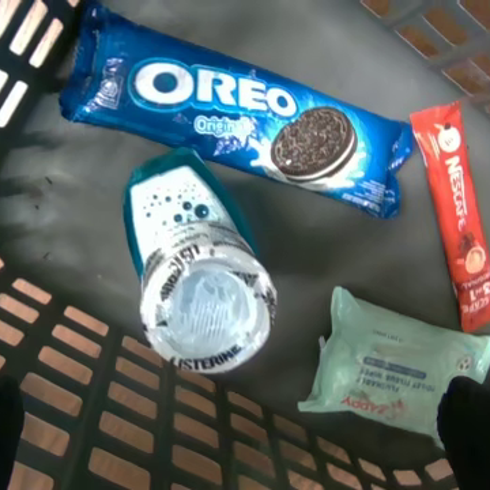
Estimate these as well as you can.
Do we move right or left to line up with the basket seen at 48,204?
Left

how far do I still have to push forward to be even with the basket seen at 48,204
Approximately 169 millimeters

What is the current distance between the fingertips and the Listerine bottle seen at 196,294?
Approximately 24 millimeters

